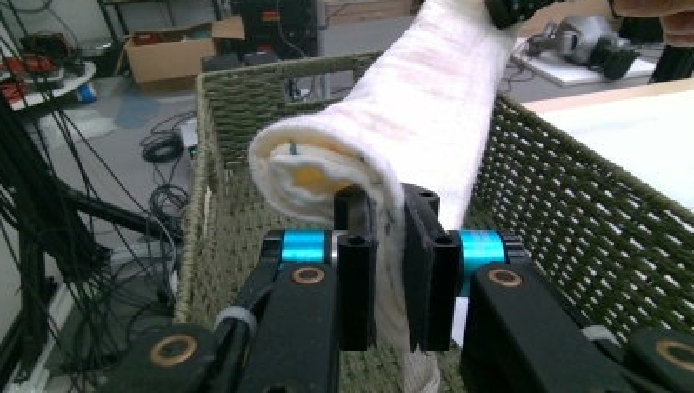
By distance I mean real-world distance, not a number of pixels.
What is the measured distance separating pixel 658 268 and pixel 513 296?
0.683 ft

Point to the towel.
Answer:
[430, 101]

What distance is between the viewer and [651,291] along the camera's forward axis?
216 millimetres

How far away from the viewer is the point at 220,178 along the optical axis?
365 millimetres

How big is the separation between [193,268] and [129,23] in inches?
123.93

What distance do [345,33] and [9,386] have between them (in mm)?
1802

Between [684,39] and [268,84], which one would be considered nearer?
[684,39]

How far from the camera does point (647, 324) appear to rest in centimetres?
22.1

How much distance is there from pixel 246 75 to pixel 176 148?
5.212 ft

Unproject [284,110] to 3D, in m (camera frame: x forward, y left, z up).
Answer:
(0.432, 0.072, 0.098)

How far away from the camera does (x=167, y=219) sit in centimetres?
129.0

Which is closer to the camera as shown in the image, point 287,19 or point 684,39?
point 684,39

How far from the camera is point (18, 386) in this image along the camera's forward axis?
2.925 ft

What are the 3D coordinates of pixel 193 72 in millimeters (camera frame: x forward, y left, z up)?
(2333, 949, 770)

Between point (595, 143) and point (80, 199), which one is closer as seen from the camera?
point (595, 143)

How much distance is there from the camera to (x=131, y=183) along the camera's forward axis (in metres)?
1.632

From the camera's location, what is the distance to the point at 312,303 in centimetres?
6.2

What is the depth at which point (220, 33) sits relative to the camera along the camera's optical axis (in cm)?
234.0
